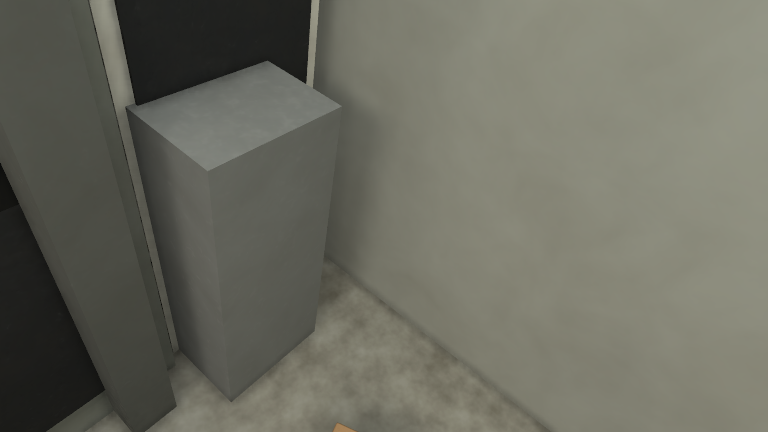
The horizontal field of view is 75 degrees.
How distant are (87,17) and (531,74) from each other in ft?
3.525

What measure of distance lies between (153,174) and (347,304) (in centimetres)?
120.7

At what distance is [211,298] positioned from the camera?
1513 millimetres

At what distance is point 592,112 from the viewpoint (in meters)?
1.327

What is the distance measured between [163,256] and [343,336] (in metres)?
0.893

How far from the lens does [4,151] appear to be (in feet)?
3.126

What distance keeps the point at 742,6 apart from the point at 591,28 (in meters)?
0.305

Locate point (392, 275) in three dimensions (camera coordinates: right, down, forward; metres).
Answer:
(0.038, 0.265, 2.236)

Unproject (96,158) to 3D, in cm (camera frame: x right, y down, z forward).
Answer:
(-59.9, -12.0, 104.5)

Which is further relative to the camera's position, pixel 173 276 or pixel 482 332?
pixel 482 332

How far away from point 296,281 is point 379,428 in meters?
0.676

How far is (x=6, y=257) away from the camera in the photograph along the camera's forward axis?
1.151 metres

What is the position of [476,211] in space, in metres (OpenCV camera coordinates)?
(0.322, -0.016, 1.746)

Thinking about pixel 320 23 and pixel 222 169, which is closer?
pixel 222 169

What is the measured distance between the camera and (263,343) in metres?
1.862

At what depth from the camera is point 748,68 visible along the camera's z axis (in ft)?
3.515

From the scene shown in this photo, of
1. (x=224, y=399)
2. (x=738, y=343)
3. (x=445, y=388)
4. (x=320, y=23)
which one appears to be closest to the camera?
(x=738, y=343)

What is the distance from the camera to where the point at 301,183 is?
1470mm

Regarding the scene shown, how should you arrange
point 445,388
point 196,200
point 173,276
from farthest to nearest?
point 445,388 → point 173,276 → point 196,200

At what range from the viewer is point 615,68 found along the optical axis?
1.240 metres

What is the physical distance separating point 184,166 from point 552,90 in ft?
3.209

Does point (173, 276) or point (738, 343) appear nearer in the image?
point (738, 343)

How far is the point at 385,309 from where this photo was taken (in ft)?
7.708
